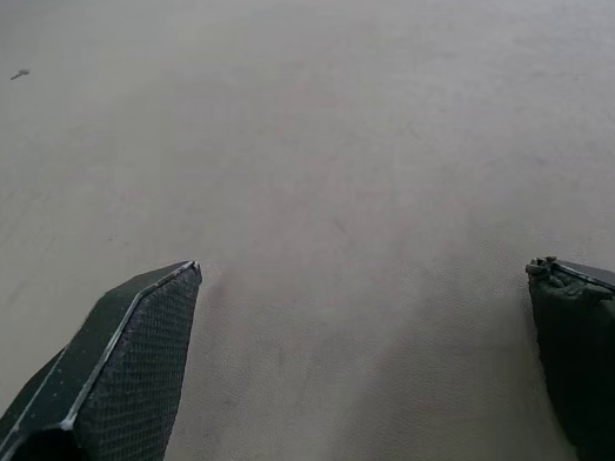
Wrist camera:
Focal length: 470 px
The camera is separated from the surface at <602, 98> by fourteen centimetres.
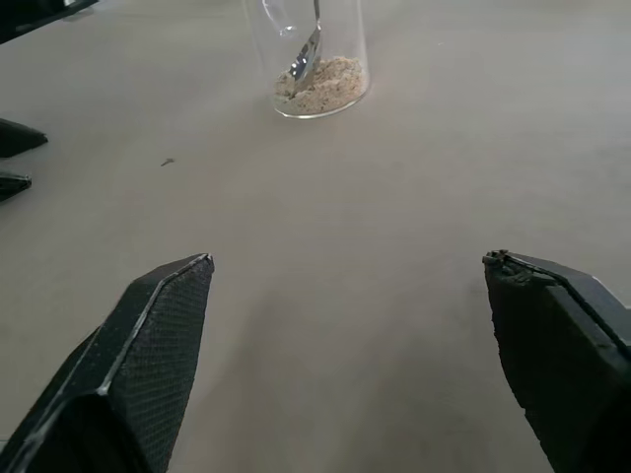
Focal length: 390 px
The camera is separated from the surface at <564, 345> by seven centimetres.
